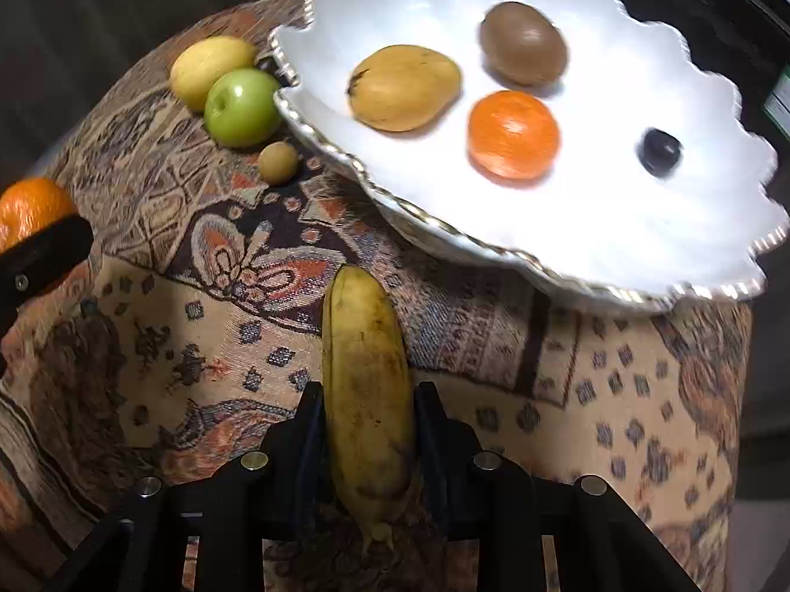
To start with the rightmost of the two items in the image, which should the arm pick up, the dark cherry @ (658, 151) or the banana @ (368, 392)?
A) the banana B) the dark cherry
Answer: B)
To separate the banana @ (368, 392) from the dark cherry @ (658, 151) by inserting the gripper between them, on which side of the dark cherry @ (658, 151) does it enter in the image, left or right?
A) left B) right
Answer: A)
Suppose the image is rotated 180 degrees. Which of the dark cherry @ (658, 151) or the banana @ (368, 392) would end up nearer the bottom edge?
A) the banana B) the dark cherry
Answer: B)
